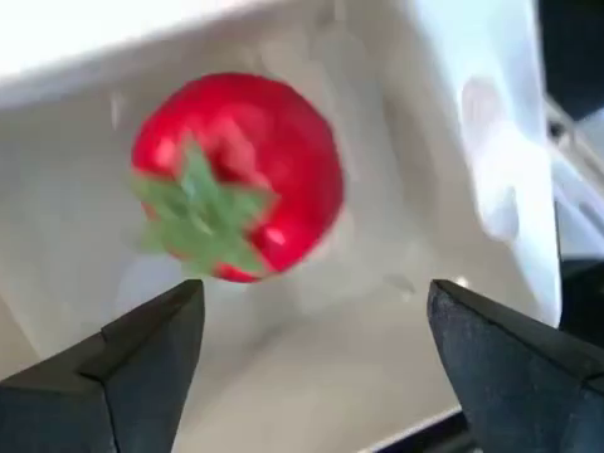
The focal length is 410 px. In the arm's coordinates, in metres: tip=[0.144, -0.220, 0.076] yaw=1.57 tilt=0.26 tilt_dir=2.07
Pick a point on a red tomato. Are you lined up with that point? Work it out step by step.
Red tomato: at (261, 132)
Where the gripper would land: (266, 233)
Error right in the picture ≈ -0.013 m
Error up in the picture ≈ 0.044 m
Picture right, in the arm's axes = (cos(yaw), sin(yaw)) = (cos(1.57), sin(1.57)) = (0.001, 1.000)
Picture up, in the arm's axes = (-sin(yaw), cos(yaw)) = (-1.000, 0.001)
Move = error right × picture right + error up × picture up = -0.013 × (0.001, 1.000) + 0.044 × (-1.000, 0.001) = (-0.044, -0.013) m
New position = tip + move = (0.144, -0.220) + (-0.044, -0.013) = (0.100, -0.233) m
Length of the move = √((-0.044)² + (-0.013)²) = 0.046 m
Lined up (within 0.02 m)? 0.046 ≥ 0.02, so no
